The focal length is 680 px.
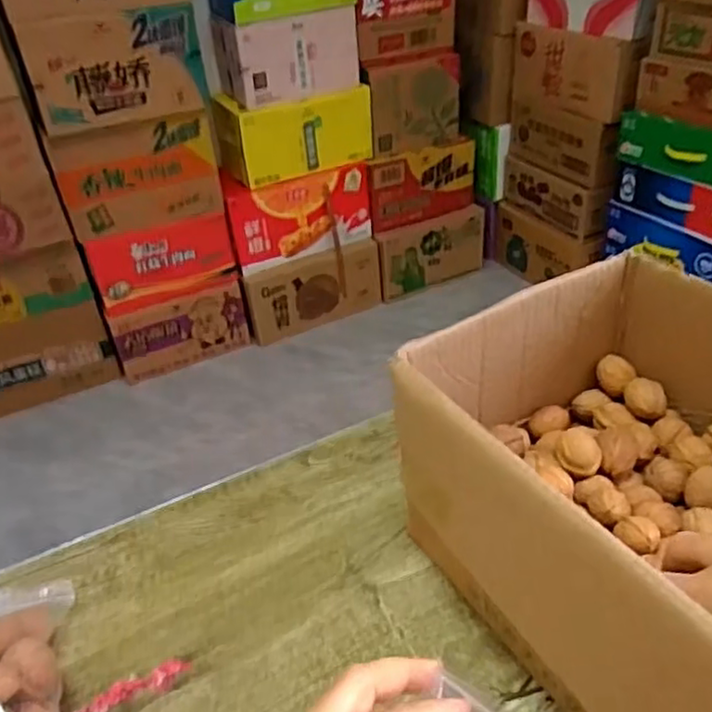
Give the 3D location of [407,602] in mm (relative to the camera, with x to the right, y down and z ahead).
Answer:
(40, 190, 516)

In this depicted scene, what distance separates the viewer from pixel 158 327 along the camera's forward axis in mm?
1841

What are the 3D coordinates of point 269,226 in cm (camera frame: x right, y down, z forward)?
(-23.2, -34.6, 185.8)

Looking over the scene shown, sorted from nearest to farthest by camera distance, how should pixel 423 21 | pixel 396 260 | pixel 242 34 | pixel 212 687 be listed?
pixel 212 687 → pixel 242 34 → pixel 423 21 → pixel 396 260

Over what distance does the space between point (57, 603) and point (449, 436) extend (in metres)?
0.34

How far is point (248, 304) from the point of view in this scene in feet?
6.26

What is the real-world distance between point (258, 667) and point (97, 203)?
4.669 ft

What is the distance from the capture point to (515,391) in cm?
57.3

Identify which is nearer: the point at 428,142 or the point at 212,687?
the point at 212,687

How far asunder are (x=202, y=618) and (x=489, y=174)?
181.6cm

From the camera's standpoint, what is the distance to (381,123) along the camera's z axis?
6.219 feet

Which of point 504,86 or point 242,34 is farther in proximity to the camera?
point 504,86

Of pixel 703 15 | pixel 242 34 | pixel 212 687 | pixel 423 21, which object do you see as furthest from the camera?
pixel 423 21

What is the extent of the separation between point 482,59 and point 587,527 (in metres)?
1.85

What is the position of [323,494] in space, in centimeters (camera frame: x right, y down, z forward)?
(-3.0, 12.7, 61.6)

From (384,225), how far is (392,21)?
0.52 m

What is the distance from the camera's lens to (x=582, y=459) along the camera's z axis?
0.50 metres

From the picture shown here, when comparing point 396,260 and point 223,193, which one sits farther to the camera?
point 396,260

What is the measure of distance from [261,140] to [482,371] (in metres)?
1.39

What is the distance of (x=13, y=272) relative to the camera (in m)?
1.65

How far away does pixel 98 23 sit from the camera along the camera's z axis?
57.96 inches

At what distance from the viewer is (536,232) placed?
2019 millimetres

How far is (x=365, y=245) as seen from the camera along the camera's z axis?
199.8cm
